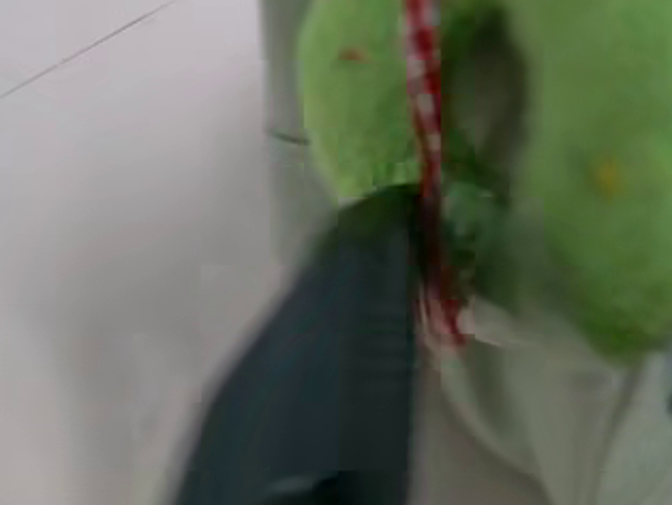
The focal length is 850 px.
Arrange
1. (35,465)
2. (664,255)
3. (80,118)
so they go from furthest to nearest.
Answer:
(80,118)
(35,465)
(664,255)

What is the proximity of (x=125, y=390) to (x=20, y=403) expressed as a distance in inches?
0.84

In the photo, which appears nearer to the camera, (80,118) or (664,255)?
(664,255)

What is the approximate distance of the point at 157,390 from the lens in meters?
0.20

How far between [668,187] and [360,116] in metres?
0.04

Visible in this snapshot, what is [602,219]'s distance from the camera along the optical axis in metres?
0.07

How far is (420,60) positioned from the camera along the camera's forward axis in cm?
8.9

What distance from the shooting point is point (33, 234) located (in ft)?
0.73

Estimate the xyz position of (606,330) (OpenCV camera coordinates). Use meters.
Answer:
(0.024, 0.007, 0.072)

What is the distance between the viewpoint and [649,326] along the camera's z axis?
6.9 cm

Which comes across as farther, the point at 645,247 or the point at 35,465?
the point at 35,465

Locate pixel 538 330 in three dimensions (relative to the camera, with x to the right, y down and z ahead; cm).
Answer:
(2.0, 0.8, 8.3)

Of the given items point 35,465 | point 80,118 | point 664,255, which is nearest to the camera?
point 664,255

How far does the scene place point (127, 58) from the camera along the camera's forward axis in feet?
0.87

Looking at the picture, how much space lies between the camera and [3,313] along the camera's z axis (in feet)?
0.69

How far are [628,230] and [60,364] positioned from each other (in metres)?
0.16

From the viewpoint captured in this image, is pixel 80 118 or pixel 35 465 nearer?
pixel 35 465

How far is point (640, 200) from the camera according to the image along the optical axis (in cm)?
6.6

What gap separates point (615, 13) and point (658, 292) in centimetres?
2.3

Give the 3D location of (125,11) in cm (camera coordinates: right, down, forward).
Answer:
(-6.7, -7.8, 27.9)

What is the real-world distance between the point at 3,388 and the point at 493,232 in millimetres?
142

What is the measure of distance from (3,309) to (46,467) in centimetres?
4.3

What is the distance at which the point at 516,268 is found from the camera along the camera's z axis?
82 millimetres
